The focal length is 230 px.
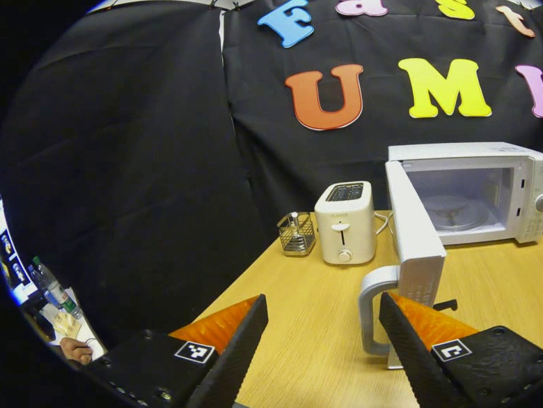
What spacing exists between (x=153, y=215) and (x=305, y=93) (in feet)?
2.465

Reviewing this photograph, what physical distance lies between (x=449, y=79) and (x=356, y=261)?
841 millimetres

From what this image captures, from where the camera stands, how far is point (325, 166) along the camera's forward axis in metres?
0.827

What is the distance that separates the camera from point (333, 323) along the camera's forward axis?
0.315m

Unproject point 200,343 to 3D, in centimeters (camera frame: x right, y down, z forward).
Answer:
(-4.1, 7.6, 8.6)

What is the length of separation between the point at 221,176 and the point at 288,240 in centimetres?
43.4

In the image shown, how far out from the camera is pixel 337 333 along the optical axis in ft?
0.951

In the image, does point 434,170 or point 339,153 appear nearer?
point 434,170

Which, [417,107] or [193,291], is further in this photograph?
[193,291]

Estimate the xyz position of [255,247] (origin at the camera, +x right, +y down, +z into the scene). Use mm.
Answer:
(-75, 218, 971)

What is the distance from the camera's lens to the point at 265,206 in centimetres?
97.8

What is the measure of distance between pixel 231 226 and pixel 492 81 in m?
1.285

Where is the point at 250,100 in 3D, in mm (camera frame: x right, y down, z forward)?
(-111, -484, 846)

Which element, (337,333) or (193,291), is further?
(193,291)

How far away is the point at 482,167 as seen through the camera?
28.3 cm

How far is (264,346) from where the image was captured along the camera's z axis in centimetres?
30.0

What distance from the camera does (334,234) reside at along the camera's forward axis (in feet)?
1.473

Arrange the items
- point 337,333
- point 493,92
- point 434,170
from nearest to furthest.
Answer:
point 337,333
point 434,170
point 493,92

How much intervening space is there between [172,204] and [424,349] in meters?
0.795

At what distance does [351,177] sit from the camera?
0.796 metres

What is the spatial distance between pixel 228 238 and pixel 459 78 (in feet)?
3.895

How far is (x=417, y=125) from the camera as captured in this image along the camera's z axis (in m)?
0.640

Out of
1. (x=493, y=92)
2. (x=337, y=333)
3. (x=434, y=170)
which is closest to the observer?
(x=337, y=333)
